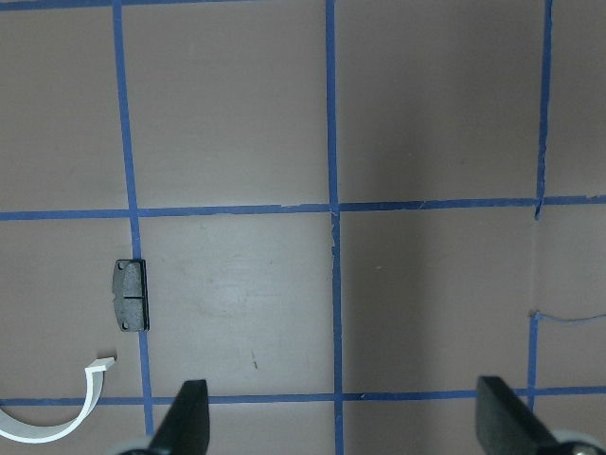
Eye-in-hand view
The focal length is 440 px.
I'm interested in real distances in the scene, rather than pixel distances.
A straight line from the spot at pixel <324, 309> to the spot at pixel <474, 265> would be 18.9 centimeters long.
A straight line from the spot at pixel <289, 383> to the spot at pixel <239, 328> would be 9.4 centimeters long.
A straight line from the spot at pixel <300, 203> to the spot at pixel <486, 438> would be 40.1 centimeters long.
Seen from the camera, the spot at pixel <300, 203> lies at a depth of 52.2 centimeters.
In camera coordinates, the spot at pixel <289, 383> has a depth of 55.1 centimeters.
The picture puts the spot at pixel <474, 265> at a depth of 53.0 centimeters.
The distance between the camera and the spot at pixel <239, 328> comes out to 54.3 centimeters.
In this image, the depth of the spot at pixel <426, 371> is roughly 54.7 centimeters.
